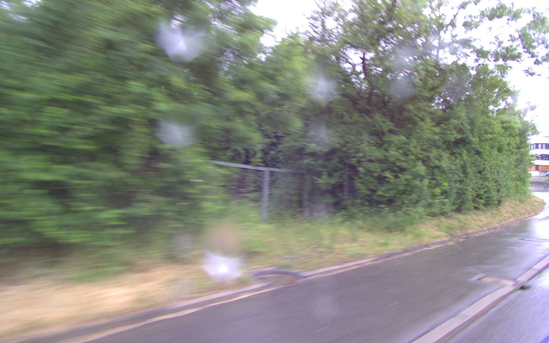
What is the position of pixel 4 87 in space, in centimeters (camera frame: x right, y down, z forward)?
(-308, -92, 388)

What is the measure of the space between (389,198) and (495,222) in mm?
4620

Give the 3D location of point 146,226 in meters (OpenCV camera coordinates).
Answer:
(-2.00, 0.83, 5.36)

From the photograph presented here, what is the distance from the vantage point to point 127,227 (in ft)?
18.1

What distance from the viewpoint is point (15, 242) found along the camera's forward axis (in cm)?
394

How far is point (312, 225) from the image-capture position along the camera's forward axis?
9.57 metres

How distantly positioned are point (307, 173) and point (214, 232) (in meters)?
6.27

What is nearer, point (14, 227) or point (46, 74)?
point (14, 227)

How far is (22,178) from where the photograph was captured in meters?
3.73

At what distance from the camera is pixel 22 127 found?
4.04m

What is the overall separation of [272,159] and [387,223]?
8.32m

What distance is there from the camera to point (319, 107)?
1202 cm

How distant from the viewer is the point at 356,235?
8.79 metres

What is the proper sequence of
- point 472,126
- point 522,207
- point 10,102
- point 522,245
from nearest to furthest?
point 10,102
point 522,245
point 472,126
point 522,207

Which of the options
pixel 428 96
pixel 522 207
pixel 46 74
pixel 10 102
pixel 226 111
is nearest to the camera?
pixel 10 102

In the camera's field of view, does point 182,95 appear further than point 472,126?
No

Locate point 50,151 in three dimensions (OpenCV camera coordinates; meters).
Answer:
(-2.83, -0.24, 4.30)

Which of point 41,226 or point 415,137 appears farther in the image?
point 415,137

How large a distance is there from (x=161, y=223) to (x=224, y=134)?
224 cm

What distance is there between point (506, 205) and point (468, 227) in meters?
7.03

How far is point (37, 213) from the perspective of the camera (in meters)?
4.01

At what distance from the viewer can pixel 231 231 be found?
643 cm

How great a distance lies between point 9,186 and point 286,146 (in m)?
10.0
